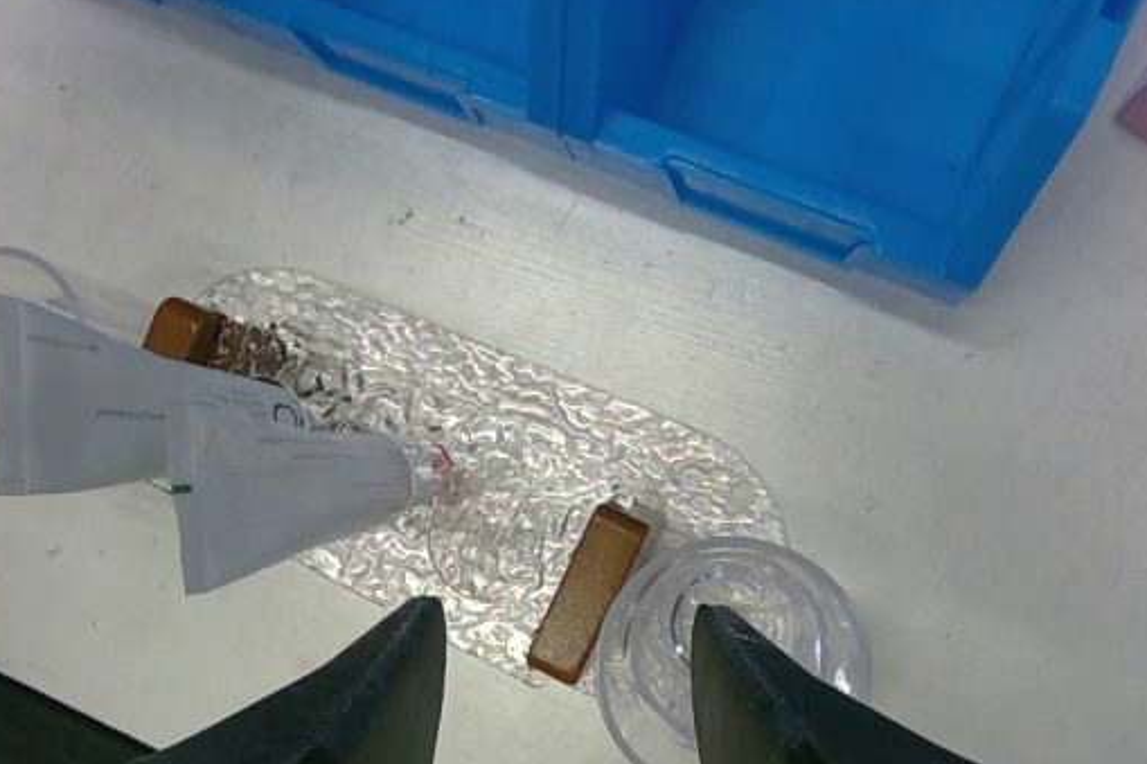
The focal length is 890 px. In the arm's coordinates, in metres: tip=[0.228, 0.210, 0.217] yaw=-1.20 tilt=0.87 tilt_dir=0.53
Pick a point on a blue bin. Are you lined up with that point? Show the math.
Blue bin: pixel (879, 120)
Spot straight below the gripper: (648, 563)
Gap right in the picture ≈ 0.082 m
Gap up in the picture ≈ 0.166 m
Picture right, in the arm's axes = (cos(yaw), sin(yaw)) = (cos(-1.20), sin(-1.20)) = (0.362, -0.932)
Picture up, in the arm's axes = (-sin(yaw), cos(yaw)) = (0.932, 0.362)
Move = gap right * picture right + gap up * picture up = 0.082 * (0.362, -0.932) + 0.166 * (0.932, 0.362) = (0.184, -0.016) m
Target = tip + move = (0.228, 0.210) + (0.184, -0.016) = (0.412, 0.194) m
Length of the move = sqrt(0.184^2 + (-0.016)^2) = 0.185 m
Lined up (within 0.02 m)? 0.185 >= 0.02, so no
